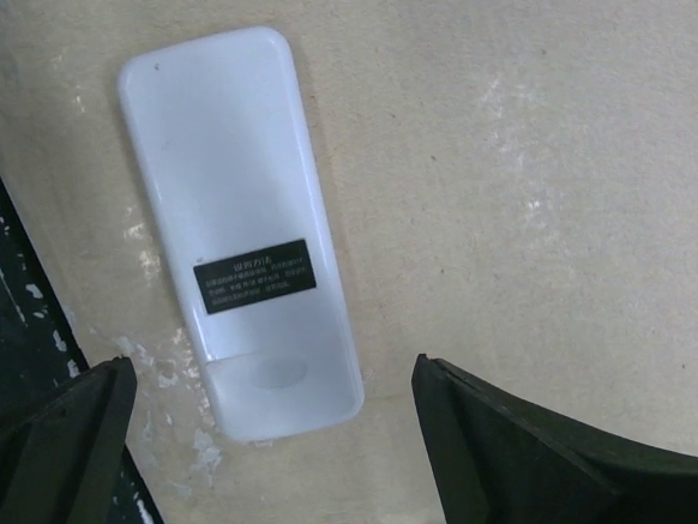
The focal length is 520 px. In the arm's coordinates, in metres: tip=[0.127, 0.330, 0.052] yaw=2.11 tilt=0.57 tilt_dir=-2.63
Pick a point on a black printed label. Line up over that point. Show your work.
Black printed label: pixel (269, 273)
Going straight down, the gripper lands at: (273, 326)
Gap right in the picture ≈ -0.001 m
Gap up in the picture ≈ 0.018 m
Picture right, in the arm's axes = (cos(yaw), sin(yaw)) = (cos(2.11), sin(2.11)) = (-0.513, 0.858)
Picture up, in the arm's axes = (-sin(yaw), cos(yaw)) = (-0.858, -0.513)
Move = gap right × picture right + gap up × picture up = -0.001 × (-0.513, 0.858) + 0.018 × (-0.858, -0.513) = (-0.015, -0.010) m
Target = tip + move = (0.127, 0.330) + (-0.015, -0.010) = (0.112, 0.320) m
Distance to move = √((-0.015)² + (-0.010)²) = 0.018 m
Already lined up (within 0.02 m)? 0.018 < 0.02, so yes
